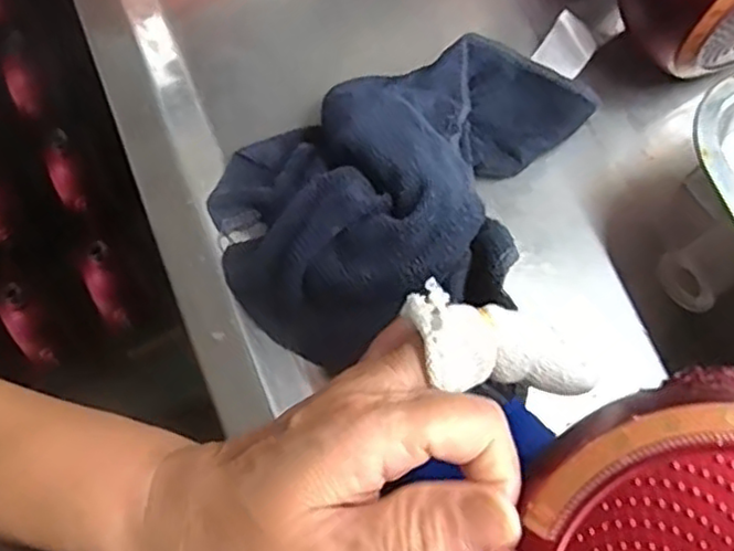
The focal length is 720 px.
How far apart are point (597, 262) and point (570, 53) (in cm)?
11.9

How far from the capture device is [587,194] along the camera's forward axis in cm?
38.3

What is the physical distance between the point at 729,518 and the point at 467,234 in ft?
0.462

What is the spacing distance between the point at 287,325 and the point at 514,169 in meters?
0.144

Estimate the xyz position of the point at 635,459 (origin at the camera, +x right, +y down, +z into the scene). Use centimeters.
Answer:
(7.9, 5.4, 21.4)

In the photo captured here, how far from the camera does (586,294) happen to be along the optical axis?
362 mm

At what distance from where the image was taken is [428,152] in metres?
0.308

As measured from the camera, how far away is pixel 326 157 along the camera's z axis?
13.41 inches

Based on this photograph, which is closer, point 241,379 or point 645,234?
point 241,379

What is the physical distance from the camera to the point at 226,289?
33.7 centimetres

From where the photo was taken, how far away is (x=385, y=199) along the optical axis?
12.20 inches

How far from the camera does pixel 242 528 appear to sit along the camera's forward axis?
21.1cm

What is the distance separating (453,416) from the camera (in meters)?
0.220

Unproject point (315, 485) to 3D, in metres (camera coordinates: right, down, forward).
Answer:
(-0.015, 0.061, 0.210)

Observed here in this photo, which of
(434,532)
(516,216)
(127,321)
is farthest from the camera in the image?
(127,321)

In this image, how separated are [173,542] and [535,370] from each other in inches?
5.07

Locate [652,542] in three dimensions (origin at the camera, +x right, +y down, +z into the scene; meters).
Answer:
(0.082, 0.077, 0.210)

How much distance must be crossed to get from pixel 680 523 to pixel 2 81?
0.914 metres

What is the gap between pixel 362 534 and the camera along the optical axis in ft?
0.671

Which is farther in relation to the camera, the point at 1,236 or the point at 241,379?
the point at 1,236

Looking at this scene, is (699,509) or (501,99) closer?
(699,509)

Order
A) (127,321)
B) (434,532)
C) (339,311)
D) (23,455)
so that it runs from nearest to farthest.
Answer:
(434,532) → (23,455) → (339,311) → (127,321)

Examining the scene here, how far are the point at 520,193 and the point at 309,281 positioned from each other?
4.94 inches
